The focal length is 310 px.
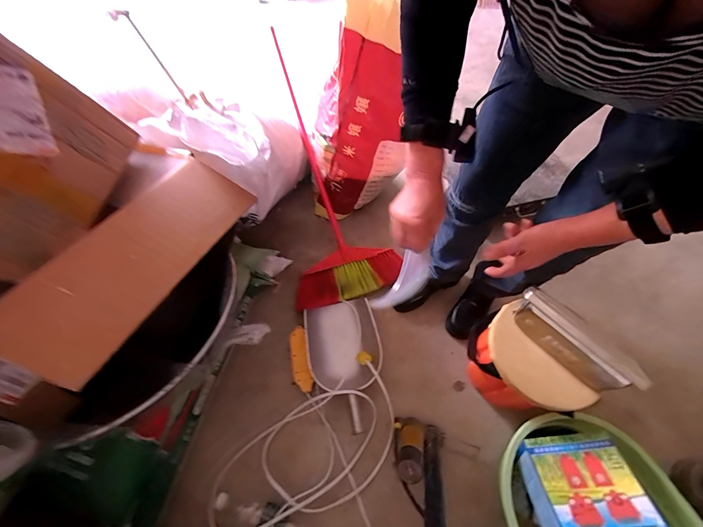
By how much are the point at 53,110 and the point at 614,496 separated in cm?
117.9

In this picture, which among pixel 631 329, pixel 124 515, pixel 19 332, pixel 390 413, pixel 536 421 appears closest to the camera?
pixel 19 332

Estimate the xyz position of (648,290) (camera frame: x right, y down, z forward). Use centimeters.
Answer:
(101.7, 9.3, 104.9)

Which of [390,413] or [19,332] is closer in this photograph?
[19,332]

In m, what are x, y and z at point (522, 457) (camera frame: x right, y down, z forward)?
(0.373, 0.424, 0.671)

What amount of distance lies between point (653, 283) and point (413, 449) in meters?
1.04

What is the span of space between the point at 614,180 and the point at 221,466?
951 mm

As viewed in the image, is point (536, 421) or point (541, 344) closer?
point (541, 344)

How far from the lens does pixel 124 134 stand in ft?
1.95

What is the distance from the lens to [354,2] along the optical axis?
67.4cm

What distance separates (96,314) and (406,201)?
0.48 m

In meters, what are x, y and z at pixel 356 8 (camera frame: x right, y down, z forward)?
(0.010, -0.566, 0.682)

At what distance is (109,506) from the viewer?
1.783ft

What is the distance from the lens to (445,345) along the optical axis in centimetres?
92.7

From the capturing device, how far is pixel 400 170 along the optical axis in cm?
104.1

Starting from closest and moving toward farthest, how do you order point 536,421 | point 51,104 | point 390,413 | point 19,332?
1. point 19,332
2. point 51,104
3. point 536,421
4. point 390,413

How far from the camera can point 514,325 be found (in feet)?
2.26

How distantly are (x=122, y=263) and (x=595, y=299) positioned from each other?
4.309ft

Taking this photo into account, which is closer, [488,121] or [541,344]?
[488,121]

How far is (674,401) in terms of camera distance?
854 millimetres

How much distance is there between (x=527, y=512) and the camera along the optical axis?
68.0 cm

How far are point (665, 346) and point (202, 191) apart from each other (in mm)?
1379

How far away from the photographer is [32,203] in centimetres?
46.8
